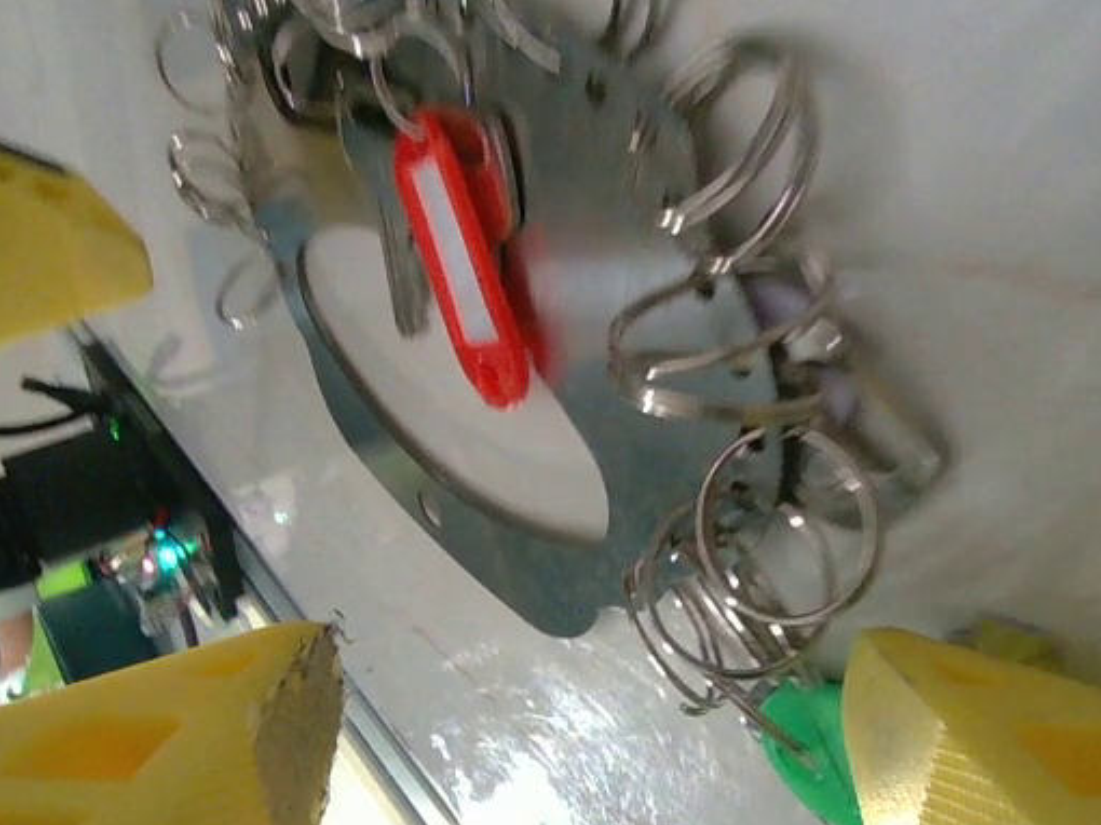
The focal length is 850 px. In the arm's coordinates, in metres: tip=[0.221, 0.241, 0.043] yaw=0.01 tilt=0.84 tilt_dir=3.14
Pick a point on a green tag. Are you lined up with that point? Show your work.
Green tag: pixel (812, 750)
Spot straight below the gripper: (758, 552)
Gap right in the picture ≈ 0.012 m
Gap up in the picture ≈ -0.026 m
Picture right, in the arm's axes = (cos(yaw), sin(yaw)) = (cos(0.01), sin(0.01)) = (1.000, 0.010)
Picture up, in the arm's axes = (-sin(yaw), cos(yaw)) = (-0.010, 1.000)
Move = gap right × picture right + gap up × picture up = 0.012 × (1.000, 0.010) + (-0.026) × (-0.010, 1.000) = (0.012, -0.026) m
Goal = tip + move = (0.221, 0.241) + (0.012, -0.026) = (0.233, 0.215) m
Distance to move = √(0.012² + (-0.026)²) = 0.029 m
Lined up (within 0.02 m)? 0.029 ≥ 0.02, so no
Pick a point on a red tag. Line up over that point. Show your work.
Red tag: pixel (460, 253)
Spot straight below the gripper: (758, 552)
Gap right in the picture ≈ -0.056 m
Gap up in the picture ≈ 0.029 m
Picture right, in the arm's axes = (cos(yaw), sin(yaw)) = (cos(0.01), sin(0.01)) = (1.000, 0.010)
Picture up, in the arm's axes = (-sin(yaw), cos(yaw)) = (-0.010, 1.000)
Move = gap right × picture right + gap up × picture up = -0.056 × (1.000, 0.010) + 0.029 × (-0.010, 1.000) = (-0.056, 0.028) m
Goal = tip + move = (0.221, 0.241) + (-0.056, 0.028) = (0.165, 0.269) m
Distance to move = √((-0.056)² + 0.028²) = 0.063 m
Lined up before moving (within 0.02 m)? 0.063 ≥ 0.02, so no
